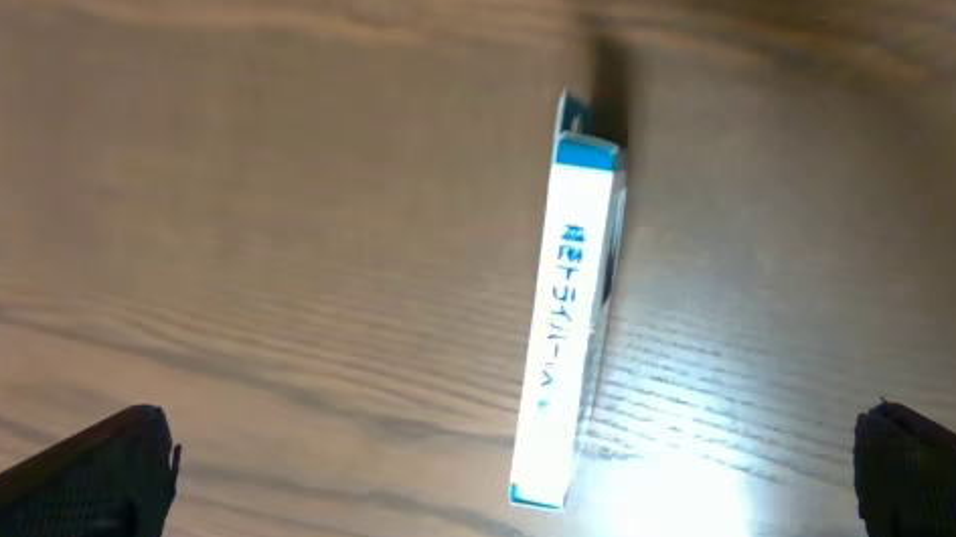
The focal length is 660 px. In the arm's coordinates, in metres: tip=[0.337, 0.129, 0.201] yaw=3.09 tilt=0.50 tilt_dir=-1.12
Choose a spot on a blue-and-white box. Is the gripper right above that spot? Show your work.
Blue-and-white box: pixel (586, 173)
Going straight down, the gripper lands at: (651, 270)
Offset right in the image ≈ -0.016 m
Offset up in the image ≈ 0.041 m
Image right, in the arm's axes = (cos(yaw), sin(yaw)) = (cos(3.09), sin(3.09)) = (-0.999, 0.052)
Image up, in the arm's axes = (-sin(yaw), cos(yaw)) = (-0.052, -0.999)
Move = offset right · image right + offset up · image up = -0.016 · (-0.999, 0.052) + 0.041 · (-0.052, -0.999) = (0.014, -0.042) m
Target = tip + move = (0.337, 0.129) + (0.014, -0.042) = (0.351, 0.087) m
Length of the move = √(0.014² + (-0.042)²) = 0.044 m
Lined up (within 0.02 m)? 0.044 ≥ 0.02, so no
